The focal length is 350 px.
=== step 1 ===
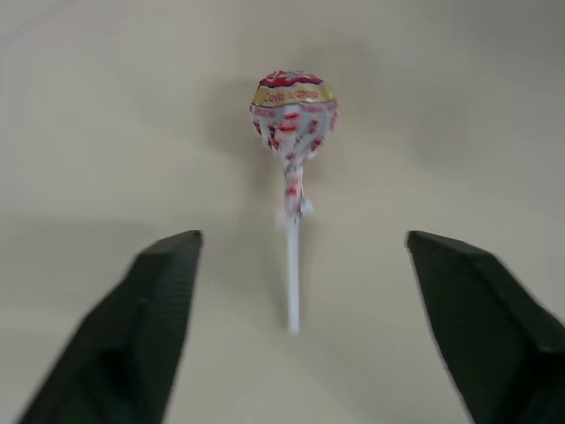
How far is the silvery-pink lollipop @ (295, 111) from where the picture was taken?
Around 11.0 centimeters.
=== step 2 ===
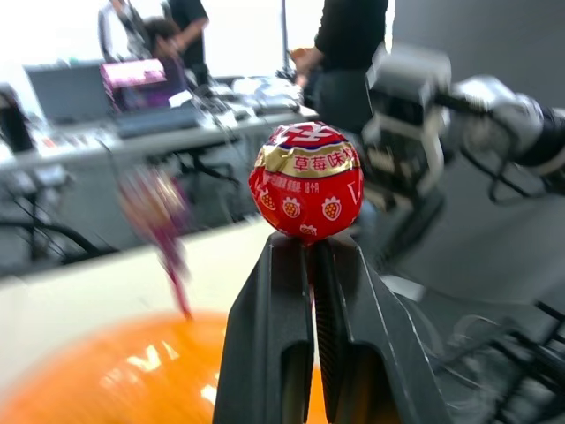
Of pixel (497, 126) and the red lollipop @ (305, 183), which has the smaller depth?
The red lollipop @ (305, 183) is nearer the lens.
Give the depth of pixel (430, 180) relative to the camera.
The depth is 27.3 centimeters.
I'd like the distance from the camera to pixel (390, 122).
The depth is 26.2 centimeters.
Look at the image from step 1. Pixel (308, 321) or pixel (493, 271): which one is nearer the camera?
I'd say pixel (493, 271).
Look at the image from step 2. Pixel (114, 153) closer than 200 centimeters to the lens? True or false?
true
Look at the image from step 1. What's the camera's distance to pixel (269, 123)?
Approximately 11.2 centimeters.
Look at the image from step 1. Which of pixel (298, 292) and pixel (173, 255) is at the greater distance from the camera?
Pixel (298, 292) is farther.
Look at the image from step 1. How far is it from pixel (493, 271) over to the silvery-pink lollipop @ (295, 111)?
Roughly 7.1 centimeters in a straight line.
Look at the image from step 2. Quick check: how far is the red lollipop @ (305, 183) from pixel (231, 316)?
It's about 3.3 centimeters.
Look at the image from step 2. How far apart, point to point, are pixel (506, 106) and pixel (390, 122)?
roughly 10.7 centimeters
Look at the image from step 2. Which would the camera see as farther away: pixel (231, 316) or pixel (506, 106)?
pixel (506, 106)
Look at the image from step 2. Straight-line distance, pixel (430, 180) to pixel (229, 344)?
Roughly 24.9 centimeters in a straight line.
